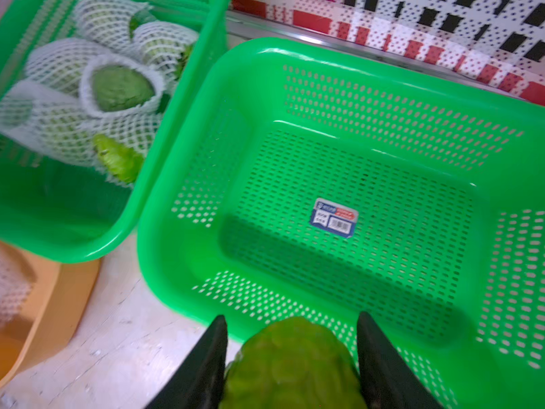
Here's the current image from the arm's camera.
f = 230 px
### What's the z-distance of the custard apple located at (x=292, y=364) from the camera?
7.4 cm

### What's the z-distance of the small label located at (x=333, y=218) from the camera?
28.3 cm

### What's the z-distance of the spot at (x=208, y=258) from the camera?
27.3 cm

